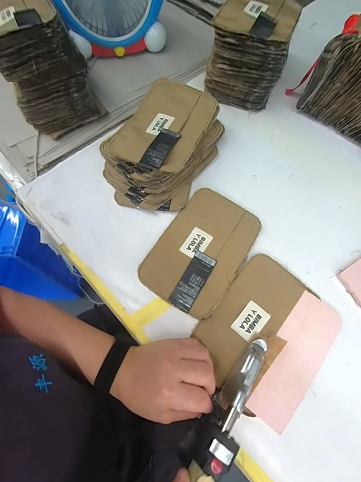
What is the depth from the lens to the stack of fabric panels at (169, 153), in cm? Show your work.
Edge pixels: (195, 89), (121, 206)
Physical span across the line of sight ≈ 24.6 cm
Apparent span = √((195 - 121)² + (206 - 89)²) = 138 px
Focal length ≈ 230 px
Distance from the camera = focal length × physical span / apparent span = 230 × 24.6 / 138 = 41.0 cm
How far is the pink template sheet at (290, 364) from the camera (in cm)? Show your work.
Edge pixels: (325, 303), (259, 419)
Physical span across the line of sight ≈ 18.1 cm
Apparent span = √((325 - 259)² + (419 - 303)²) = 133 px
Distance from the camera = focal length × physical span / apparent span = 230 × 18.1 / 133 = 31.3 cm
